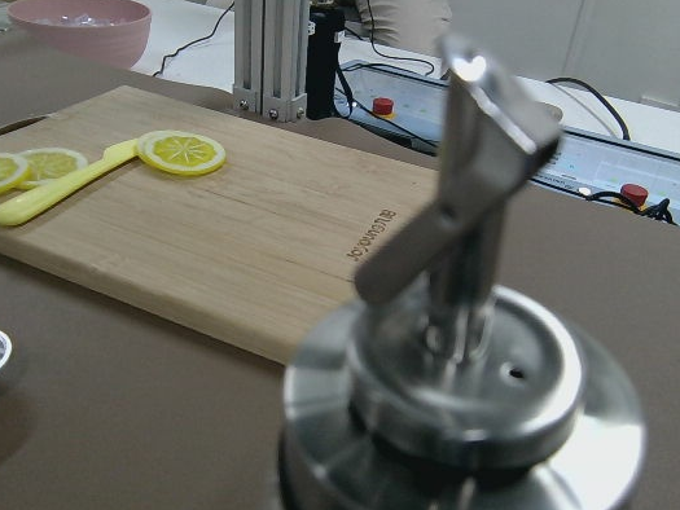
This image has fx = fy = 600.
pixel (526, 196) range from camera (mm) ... 496
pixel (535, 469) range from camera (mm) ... 133
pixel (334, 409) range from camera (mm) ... 148
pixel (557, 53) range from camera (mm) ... 2196
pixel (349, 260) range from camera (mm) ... 371
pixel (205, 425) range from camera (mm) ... 280
